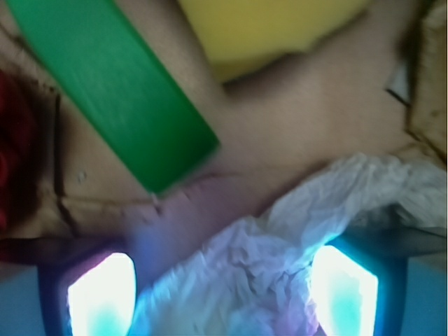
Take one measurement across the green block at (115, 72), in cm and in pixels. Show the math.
Actual size ≈ 1.4 cm
Endpoints: (76, 103), (148, 47)
Size in the image = sqrt((148 - 76)^2 + (103 - 47)^2) = 91 px
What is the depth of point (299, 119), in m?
0.064
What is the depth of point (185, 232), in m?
0.068
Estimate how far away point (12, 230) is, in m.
0.066
